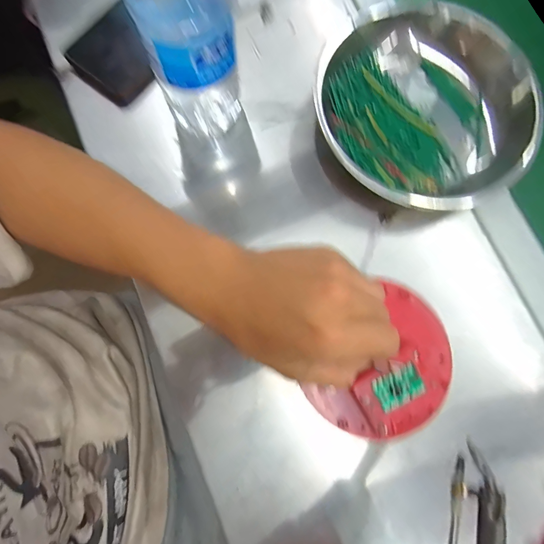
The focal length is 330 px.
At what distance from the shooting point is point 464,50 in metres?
0.274

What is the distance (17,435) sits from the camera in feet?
0.849

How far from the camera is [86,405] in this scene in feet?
1.039

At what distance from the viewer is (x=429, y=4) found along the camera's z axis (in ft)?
0.928

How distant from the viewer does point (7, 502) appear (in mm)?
199

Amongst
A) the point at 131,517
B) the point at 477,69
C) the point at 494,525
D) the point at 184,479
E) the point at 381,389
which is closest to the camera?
the point at 494,525

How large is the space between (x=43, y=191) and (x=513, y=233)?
0.383 metres

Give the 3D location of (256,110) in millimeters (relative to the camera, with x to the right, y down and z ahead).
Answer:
(-15, -150, 298)

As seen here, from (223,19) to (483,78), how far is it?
227 millimetres

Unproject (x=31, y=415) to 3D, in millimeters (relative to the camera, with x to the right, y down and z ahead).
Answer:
(-195, 115, 266)

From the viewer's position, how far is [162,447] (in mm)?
352

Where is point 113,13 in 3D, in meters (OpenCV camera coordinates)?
(-0.149, -0.244, 0.294)

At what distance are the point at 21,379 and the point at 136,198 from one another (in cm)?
18.2

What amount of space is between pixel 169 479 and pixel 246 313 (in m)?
0.253

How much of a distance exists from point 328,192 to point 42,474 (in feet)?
1.204

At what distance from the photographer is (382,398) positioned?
24.6 cm

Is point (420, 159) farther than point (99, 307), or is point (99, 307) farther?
point (99, 307)

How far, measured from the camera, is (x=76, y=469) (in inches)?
11.62

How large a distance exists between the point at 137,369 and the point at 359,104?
0.347 meters

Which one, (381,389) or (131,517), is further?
(131,517)

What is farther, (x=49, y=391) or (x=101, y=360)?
(x=101, y=360)

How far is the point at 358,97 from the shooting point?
11.57 inches

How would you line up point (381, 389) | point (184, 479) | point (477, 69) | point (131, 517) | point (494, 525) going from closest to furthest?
point (494, 525) < point (381, 389) < point (477, 69) < point (131, 517) < point (184, 479)
